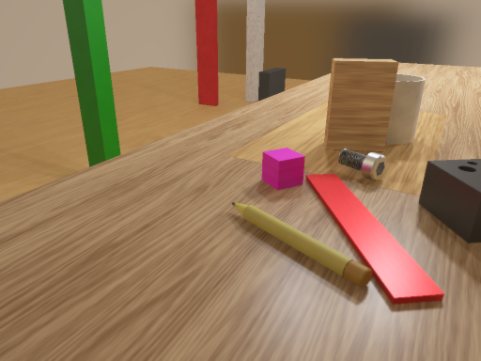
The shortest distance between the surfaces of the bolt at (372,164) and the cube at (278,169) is 0.064m.
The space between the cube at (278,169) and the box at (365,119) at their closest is 0.116m.
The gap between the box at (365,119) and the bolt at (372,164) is 0.064m.
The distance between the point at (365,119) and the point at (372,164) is 0.119m.
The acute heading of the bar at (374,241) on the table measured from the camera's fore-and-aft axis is 7°.
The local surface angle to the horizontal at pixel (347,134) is 90°.
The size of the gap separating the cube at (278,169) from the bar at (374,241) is 0.007m.
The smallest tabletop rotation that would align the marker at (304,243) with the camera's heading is 40°.
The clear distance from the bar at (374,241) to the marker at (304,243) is 0.005m.
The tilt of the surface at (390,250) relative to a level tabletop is 0°.
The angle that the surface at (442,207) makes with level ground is 90°.
